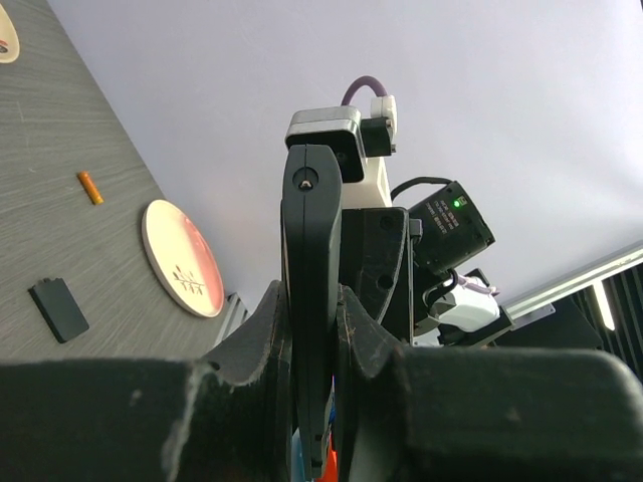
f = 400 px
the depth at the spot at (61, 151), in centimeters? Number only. 47.2
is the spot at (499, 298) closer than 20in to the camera No.
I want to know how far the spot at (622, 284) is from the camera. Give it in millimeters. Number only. 3199
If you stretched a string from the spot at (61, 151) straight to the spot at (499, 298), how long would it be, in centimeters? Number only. 82.7
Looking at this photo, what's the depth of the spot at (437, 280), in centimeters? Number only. 33.1
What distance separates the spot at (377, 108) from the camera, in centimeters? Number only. 24.0
